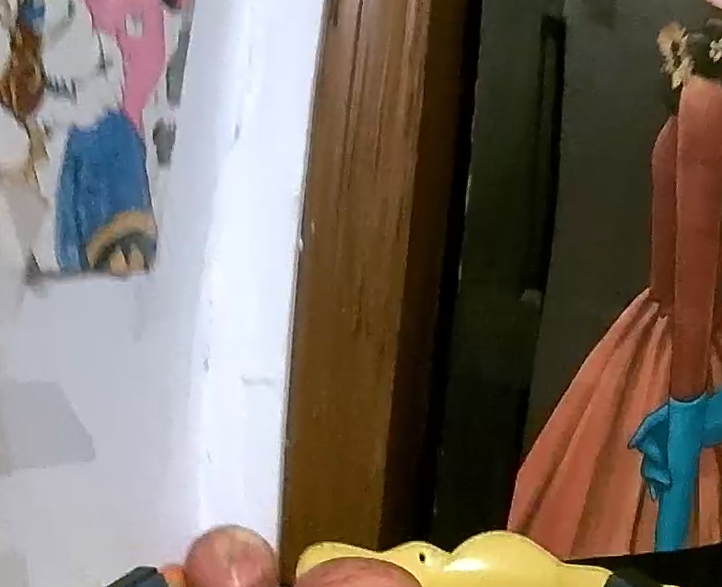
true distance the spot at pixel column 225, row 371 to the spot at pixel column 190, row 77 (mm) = 218
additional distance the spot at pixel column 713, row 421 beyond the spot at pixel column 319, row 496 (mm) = 336
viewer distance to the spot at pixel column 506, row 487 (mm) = 731
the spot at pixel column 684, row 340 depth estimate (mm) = 798
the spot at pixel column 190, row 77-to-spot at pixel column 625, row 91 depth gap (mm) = 307
